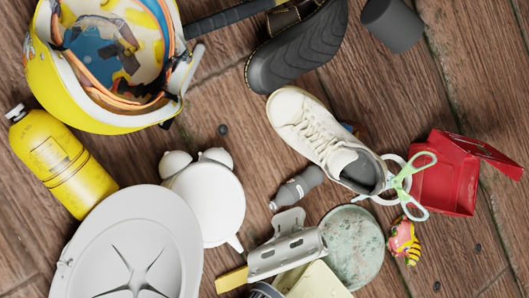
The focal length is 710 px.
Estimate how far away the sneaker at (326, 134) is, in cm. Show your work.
Edge pixels: (271, 93), (380, 193)
Real span across the line of sight ≈ 23.3 cm
Span in the image = √((380 - 271)² + (193 - 93)²) = 148 px
Depth = focal length × real span / span in the image = 710 × 23.3 / 148 = 111.8 cm
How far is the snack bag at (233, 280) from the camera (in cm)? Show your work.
Edge pixels: (215, 287), (248, 273)
Real span across the line of sight ≈ 5.7 cm
Span in the image = √((248 - 215)² + (287 - 273)²) = 36 px
Depth = focal length × real span / span in the image = 710 × 5.7 / 36 = 112.4 cm
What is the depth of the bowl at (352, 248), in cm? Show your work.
Edge pixels: (326, 213), (377, 274)
Real span across the line of sight ≈ 13.8 cm
Span in the image = √((377 - 326)² + (274 - 213)²) = 80 px
Depth = focal length × real span / span in the image = 710 × 13.8 / 80 = 122.5 cm
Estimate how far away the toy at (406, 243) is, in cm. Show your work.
Edge pixels: (397, 218), (413, 266)
Real span across the line of sight ≈ 9.3 cm
Span in the image = √((413 - 397)² + (266 - 218)²) = 51 px
Depth = focal length × real span / span in the image = 710 × 9.3 / 51 = 129.5 cm
